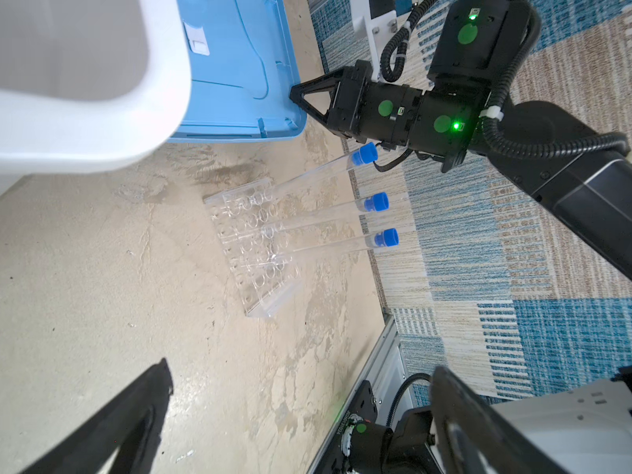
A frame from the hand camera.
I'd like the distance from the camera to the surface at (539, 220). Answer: 19.4 inches
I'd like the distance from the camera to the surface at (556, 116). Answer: 8.8 inches
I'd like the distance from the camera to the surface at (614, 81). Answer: 16.2 inches
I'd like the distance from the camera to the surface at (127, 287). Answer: 8.1 inches
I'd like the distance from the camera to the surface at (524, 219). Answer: 19.9 inches
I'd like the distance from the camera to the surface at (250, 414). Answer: 11.3 inches
